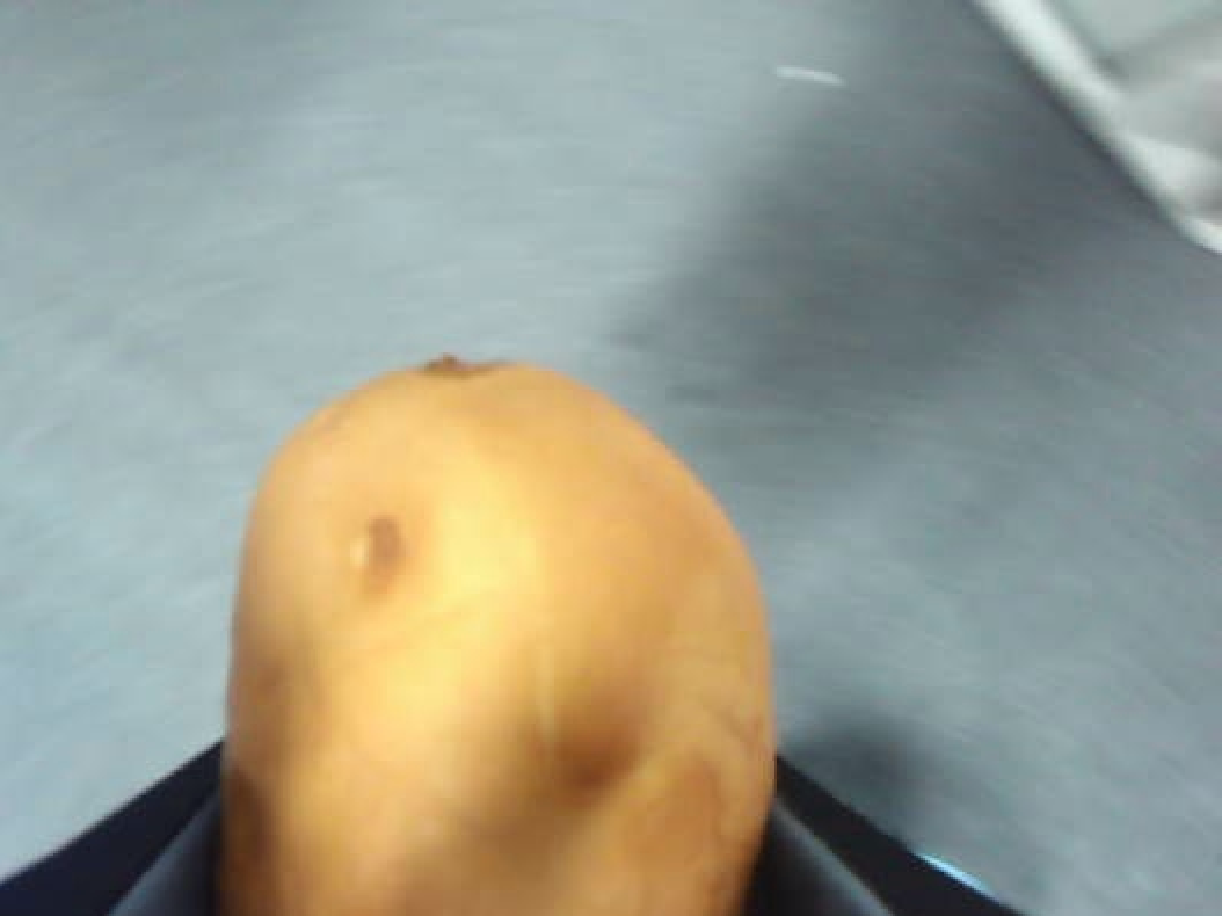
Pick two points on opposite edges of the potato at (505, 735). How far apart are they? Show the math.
Actual size ≈ 5.4 cm
Edge pixels: (228, 735), (773, 735)
Apparent size = 773 − 228 = 545 px
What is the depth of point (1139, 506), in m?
0.326
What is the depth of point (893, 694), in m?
0.327
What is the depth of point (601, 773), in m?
0.088
